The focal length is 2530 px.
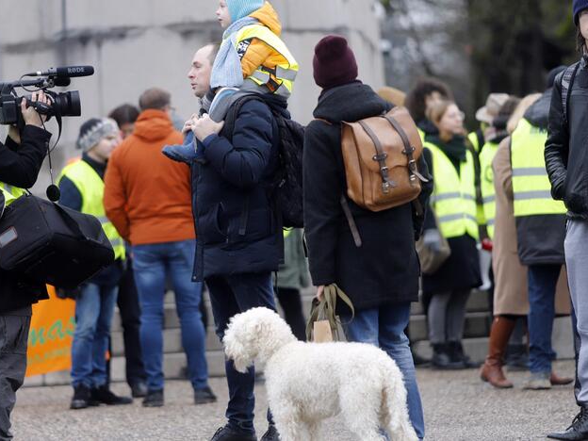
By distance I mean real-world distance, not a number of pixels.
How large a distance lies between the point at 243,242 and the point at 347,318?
4.49ft

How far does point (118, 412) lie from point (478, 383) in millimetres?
2980

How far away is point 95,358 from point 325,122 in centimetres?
758

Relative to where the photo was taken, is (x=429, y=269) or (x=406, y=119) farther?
(x=429, y=269)

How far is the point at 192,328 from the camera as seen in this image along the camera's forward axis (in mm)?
18123

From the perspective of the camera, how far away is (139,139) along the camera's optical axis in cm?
1862

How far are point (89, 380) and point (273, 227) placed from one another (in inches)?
227

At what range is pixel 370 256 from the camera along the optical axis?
12.0 meters

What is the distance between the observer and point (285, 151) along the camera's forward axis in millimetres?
13461

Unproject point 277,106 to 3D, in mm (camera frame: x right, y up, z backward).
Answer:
(-89, 611, -13617)

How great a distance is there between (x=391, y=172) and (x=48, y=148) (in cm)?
176

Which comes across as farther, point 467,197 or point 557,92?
point 467,197

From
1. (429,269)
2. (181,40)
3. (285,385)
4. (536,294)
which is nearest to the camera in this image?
(285,385)

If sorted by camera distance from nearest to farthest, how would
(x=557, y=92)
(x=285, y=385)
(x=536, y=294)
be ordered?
(x=285, y=385), (x=557, y=92), (x=536, y=294)

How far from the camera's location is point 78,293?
62.1ft

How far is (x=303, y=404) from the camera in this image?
11.1m

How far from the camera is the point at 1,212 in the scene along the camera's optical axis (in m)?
11.8

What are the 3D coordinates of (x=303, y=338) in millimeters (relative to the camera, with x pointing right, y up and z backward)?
(82, -977, -20906)

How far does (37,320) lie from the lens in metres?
20.0

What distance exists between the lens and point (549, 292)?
18.0 metres

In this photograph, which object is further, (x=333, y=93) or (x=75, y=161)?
(x=75, y=161)

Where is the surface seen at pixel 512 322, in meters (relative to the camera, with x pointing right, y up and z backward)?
(1.61, -0.75, -18.66)

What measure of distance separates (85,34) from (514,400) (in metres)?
11.4
